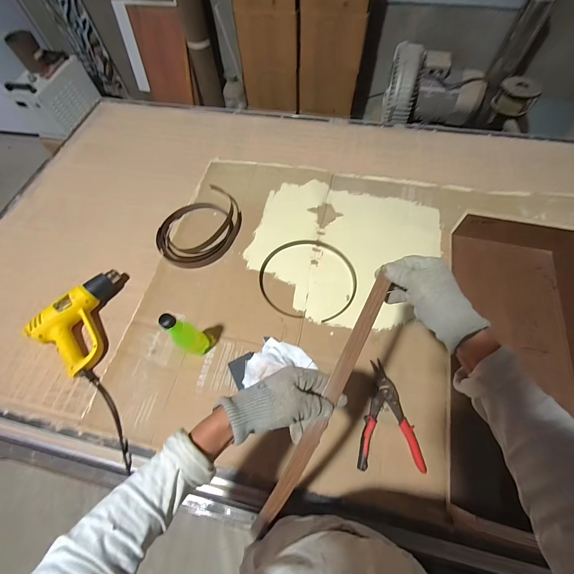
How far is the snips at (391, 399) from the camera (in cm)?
64.7
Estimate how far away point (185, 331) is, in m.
0.630
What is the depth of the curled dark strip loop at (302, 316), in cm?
82.1
